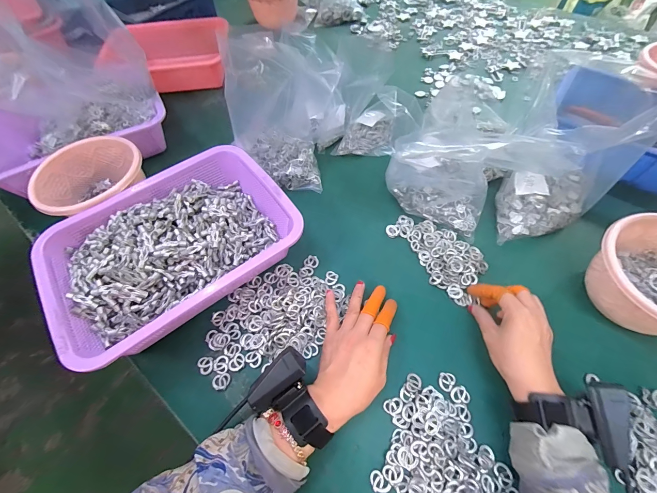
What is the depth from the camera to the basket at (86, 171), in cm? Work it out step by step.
Opposite edges: (29, 201), (136, 147)
Physical span across the line of sight ≈ 18.2 cm
Span in the image = √((136 - 29)² + (201 - 147)²) = 120 px
Focal length ≈ 300 px
Distance = focal length × physical span / span in the image = 300 × 18.2 / 120 = 45.5 cm
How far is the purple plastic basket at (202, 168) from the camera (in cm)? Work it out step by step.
Opposite edges: (46, 325), (292, 201)
Physical span across the line of sight ≈ 37.3 cm
Span in the image = √((292 - 46)² + (325 - 201)²) = 275 px
Distance = focal length × physical span / span in the image = 300 × 37.3 / 275 = 40.7 cm
